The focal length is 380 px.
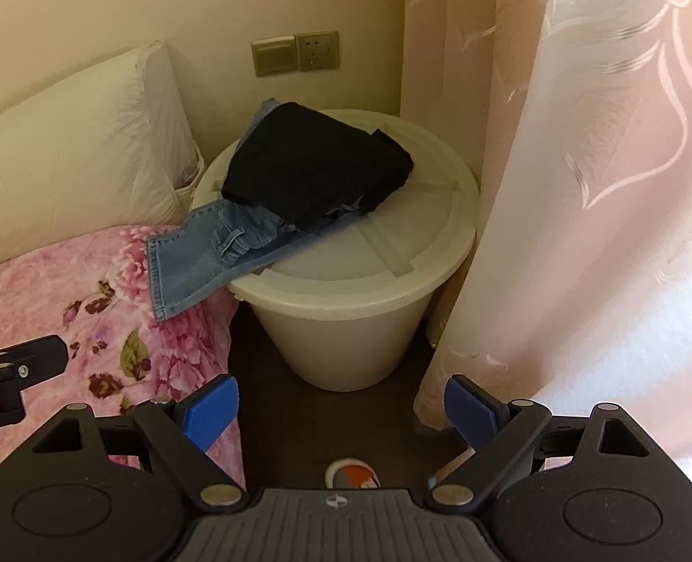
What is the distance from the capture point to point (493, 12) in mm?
421

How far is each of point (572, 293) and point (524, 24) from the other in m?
0.318

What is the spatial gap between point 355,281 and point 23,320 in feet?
2.062

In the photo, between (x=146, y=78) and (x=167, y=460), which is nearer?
(x=167, y=460)

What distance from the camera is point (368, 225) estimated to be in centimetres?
60.9

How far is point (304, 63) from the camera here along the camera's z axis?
2.445 ft

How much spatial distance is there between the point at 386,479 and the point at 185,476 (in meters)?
1.004

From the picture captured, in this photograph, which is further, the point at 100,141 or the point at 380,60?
the point at 380,60

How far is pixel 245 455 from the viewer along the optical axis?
0.964 metres

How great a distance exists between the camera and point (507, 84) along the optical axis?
40.6 centimetres

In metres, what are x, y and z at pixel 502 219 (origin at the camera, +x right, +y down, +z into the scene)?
(0.181, -0.073, 0.427)

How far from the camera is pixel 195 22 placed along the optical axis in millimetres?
608

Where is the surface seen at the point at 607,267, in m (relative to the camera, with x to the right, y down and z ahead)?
(0.284, -0.017, 0.358)

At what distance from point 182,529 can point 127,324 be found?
0.587m

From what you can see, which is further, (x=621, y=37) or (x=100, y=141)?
(x=100, y=141)

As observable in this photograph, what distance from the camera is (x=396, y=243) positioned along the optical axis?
1.931 feet

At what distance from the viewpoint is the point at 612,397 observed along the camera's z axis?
292 millimetres

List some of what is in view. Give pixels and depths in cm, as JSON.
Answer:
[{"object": "pink floral bed", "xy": [28, 294], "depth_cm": 59.1}, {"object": "white bin", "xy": [368, 278], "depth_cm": 55.0}, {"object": "black garment", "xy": [315, 168], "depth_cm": 53.7}, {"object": "pink curtain", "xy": [603, 174], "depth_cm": 28.7}]
